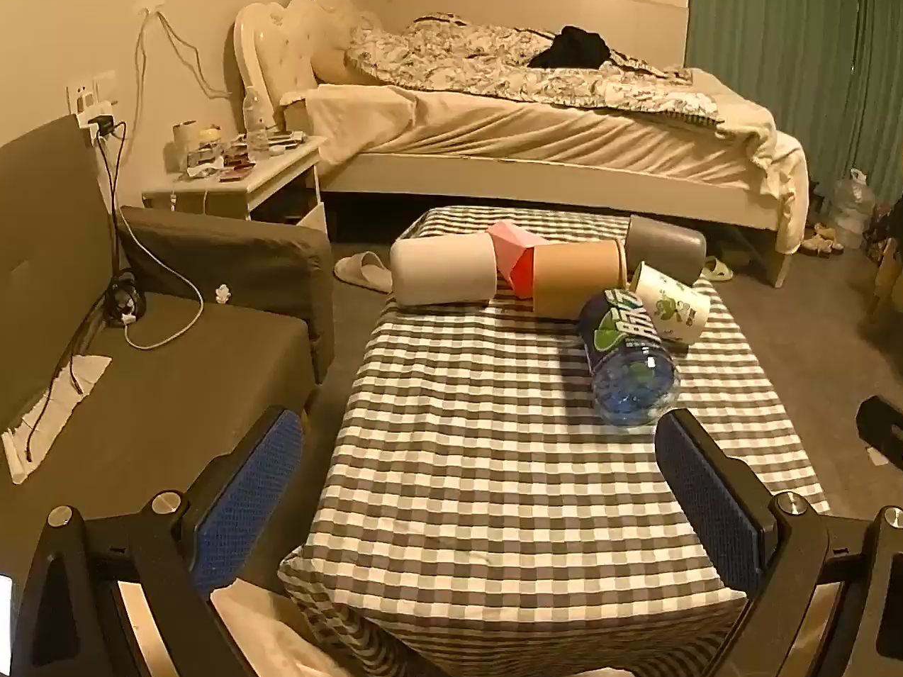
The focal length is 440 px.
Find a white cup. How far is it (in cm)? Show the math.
Position in the image: (442, 271)
Edges: (392, 274), (495, 265)
Size in the image = √((495 - 392)² + (274 - 265)²) = 103 px
Physical size ≈ 10.2 cm
Distance = focal length × physical size / size in the image = 440 × 10.2 / 103 = 43.6 cm
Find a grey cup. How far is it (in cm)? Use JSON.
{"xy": [668, 239], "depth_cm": 48.7}
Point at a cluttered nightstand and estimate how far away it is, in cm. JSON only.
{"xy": [230, 180], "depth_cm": 92.7}
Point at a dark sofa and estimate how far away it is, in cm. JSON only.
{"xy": [198, 381], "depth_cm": 59.1}
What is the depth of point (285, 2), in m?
1.436
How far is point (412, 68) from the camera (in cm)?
147.4
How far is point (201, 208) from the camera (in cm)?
91.1
